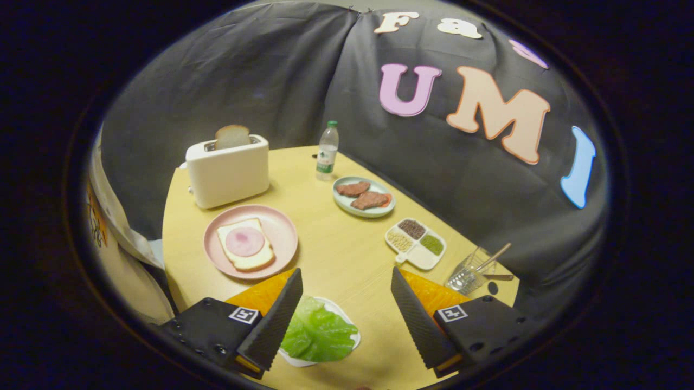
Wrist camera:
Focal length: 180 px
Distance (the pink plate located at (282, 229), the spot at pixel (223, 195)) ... 192 mm
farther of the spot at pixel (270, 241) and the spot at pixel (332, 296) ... the spot at pixel (270, 241)
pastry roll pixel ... not visible
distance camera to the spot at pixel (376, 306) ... 279 mm
